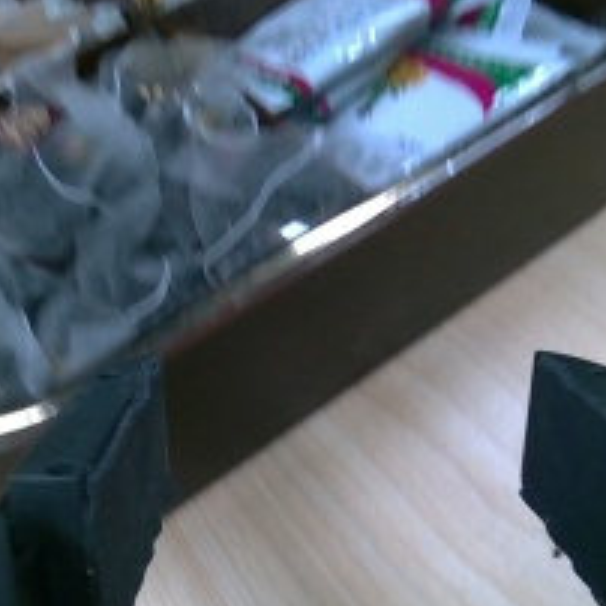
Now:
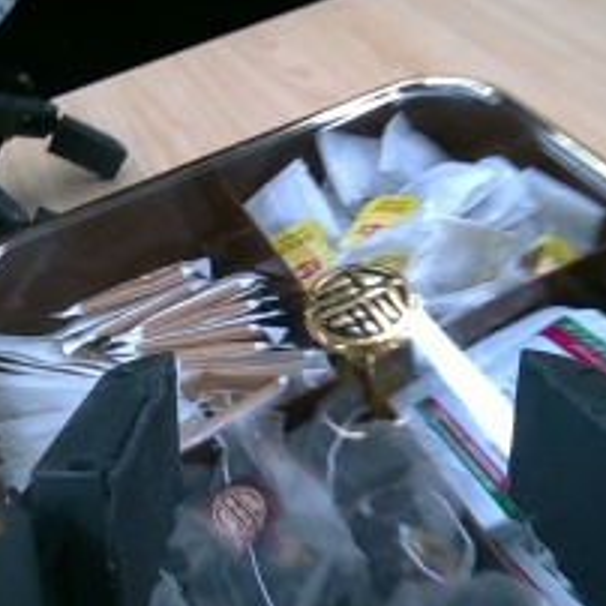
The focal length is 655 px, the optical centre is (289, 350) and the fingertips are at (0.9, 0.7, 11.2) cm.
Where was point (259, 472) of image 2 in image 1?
[47, 99]
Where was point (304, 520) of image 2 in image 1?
[90, 122]
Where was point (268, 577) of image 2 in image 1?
[52, 164]
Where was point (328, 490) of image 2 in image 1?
[116, 99]
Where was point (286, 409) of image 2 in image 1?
[78, 59]
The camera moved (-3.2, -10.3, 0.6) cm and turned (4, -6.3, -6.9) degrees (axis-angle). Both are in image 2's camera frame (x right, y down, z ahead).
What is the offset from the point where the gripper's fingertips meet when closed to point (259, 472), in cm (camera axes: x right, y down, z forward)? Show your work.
Same point in image 1: (47, 99)
Lens distortion: small
Corrected for the turn = (47, 99) rotated by (-4, 6.3, 6.9) degrees = (158, 136)
Parallax in y = 136 - 472 = -336 px
Pixels from centre = 136 - 350 = -214 px
Depth = (focal length × move down - pixels from centre × move ahead) / parallax = (655 × (-10.3) - (-214) × 0.6) / (-336) = (-6746.5 - (-128.4)) / (-336) = -6618.1 / (-336) = 19.7 cm
Right of the camera = (x - centre x) × depth / focal length = (259 - 289) × 19.7 / 655 = -0.9 cm
Down from the camera = (y - centre y) × depth / focal length = (472 - 350) × 19.7 / 655 = 3.7 cm
From the fingertips = (right, down, depth) - fingertips = (-0.9, 3.7, 19.7) - (0.9, 0.7, 11.2) = (-1.8, 3.0, 8.5) cm
Would the fingertips close on that exact spot? no
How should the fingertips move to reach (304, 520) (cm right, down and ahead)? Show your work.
Same point in image 1: (90, 122)
Lens distortion: small
Corrected for the turn = (90, 122) rotated by (-4, 6.3, 6.9) degrees = (194, 160)
Parallax in y = 160 - 520 = -360 px
Pixels from centre = 160 - 350 = -190 px
Depth = (focal length × move down - pixels from centre × move ahead) / parallax = (655 × (-10.3) - (-190) × 0.6) / (-360) = (-6746.5 - (-114)) / (-360) = -6632.5 / (-360) = 18.4 cm
Right of the camera = (x - centre x) × depth / focal length = (304 - 289) × 18.4 / 655 = 0.4 cm
Down from the camera = (y - centre y) × depth / focal length = (520 - 350) × 18.4 / 655 = 4.8 cm
From the fingertips = (right, down, depth) - fingertips = (0.4, 4.8, 18.4) - (0.9, 0.7, 11.2) = (-0.5, 4.1, 7.2) cm
Would the fingertips close on that exact spot? no
